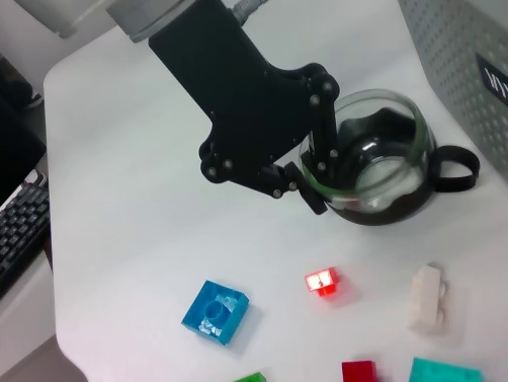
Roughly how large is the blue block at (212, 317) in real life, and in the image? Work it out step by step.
True size ≈ 3.1 cm
Edges: (203, 335), (228, 289)
Apparent size = √((228 − 203)² + (335 − 289)²) = 52 px
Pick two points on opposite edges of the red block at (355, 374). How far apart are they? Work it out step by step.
True size ≈ 1.6 cm
Edges: (343, 374), (375, 374)
Apparent size = 375 − 343 = 32 px
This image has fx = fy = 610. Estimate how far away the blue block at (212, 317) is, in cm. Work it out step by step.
Depth = focal length × true size / apparent size = 610 × 3.1 / 52 = 36.4 cm
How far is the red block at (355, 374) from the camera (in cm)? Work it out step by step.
Depth = focal length × true size / apparent size = 610 × 1.6 / 32 = 30.5 cm
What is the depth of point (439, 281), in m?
0.320
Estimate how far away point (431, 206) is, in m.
0.363
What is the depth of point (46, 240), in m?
0.825
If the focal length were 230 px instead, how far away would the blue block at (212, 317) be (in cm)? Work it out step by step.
Depth = focal length × true size / apparent size = 230 × 3.1 / 52 = 13.7 cm
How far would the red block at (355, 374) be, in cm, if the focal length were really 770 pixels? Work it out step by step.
Depth = focal length × true size / apparent size = 770 × 1.6 / 32 = 38.5 cm
